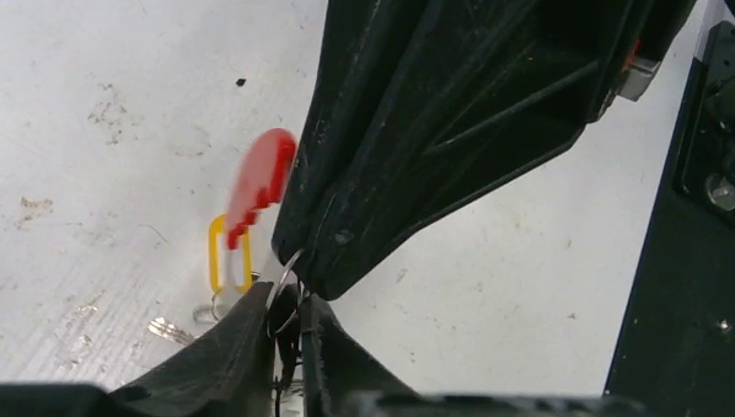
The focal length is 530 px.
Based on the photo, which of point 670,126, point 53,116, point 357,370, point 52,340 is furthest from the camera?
point 670,126

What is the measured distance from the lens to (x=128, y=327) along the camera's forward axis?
10.09 inches

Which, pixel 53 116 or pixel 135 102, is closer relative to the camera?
pixel 53 116

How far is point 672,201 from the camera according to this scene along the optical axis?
0.435m

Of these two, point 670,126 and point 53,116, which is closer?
point 53,116

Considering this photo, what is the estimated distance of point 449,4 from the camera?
3.86 inches

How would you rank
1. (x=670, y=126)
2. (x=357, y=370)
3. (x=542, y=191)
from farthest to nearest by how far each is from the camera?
1. (x=670, y=126)
2. (x=542, y=191)
3. (x=357, y=370)

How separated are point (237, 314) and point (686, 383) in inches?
14.88

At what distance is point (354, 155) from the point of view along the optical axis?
112mm

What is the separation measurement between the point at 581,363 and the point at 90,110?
13.36 inches

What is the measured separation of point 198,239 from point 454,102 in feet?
0.703

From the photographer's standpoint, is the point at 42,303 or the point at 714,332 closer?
the point at 42,303

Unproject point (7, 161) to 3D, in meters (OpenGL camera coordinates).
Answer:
(-0.188, 0.025, -0.258)

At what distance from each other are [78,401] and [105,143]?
28.5 centimetres

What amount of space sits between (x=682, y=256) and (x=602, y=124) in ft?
0.374

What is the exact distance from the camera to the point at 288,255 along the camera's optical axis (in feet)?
0.387

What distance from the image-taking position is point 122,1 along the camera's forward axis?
31.1cm

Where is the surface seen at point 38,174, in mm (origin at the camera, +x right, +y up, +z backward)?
(-173, 19, -262)

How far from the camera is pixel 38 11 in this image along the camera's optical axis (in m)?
0.290

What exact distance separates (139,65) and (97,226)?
3.97 inches

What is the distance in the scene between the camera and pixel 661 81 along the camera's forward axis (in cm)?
47.6

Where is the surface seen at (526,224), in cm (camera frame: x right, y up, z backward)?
(10.6, -1.1, -37.4)

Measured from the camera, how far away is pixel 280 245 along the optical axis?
0.119 m
